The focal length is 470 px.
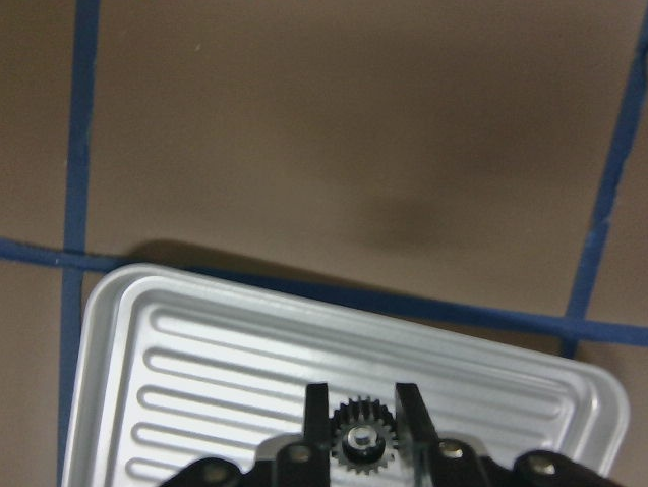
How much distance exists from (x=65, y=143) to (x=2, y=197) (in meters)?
0.043

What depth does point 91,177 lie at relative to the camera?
0.751 feet

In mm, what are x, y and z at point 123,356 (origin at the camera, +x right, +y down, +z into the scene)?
(-102, 57, 242)

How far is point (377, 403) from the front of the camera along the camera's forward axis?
0.146m

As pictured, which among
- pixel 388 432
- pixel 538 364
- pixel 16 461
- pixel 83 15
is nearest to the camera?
pixel 388 432

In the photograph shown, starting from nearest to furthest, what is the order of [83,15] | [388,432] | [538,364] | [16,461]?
1. [388,432]
2. [83,15]
3. [538,364]
4. [16,461]

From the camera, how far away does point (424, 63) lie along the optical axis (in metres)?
0.216

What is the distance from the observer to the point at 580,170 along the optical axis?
22.3cm

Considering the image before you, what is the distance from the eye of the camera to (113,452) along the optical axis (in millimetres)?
253

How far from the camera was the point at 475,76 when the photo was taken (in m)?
0.216

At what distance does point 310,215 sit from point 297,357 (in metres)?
0.072

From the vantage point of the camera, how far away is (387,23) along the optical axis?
0.213 m

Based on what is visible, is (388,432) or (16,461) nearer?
(388,432)

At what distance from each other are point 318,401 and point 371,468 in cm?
2.5

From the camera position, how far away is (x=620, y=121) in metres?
0.218

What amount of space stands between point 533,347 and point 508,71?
13.6 cm

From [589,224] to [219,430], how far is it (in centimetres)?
21.4

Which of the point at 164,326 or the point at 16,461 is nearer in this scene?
the point at 164,326

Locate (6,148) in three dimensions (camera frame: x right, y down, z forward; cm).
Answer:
(-15.3, -4.6, 22.7)

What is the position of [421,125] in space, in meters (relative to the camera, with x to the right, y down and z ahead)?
(0.046, -0.055, 0.221)

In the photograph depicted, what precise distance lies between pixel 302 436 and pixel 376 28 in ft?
0.571

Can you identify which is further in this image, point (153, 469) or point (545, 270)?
point (153, 469)

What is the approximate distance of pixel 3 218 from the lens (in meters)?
0.234
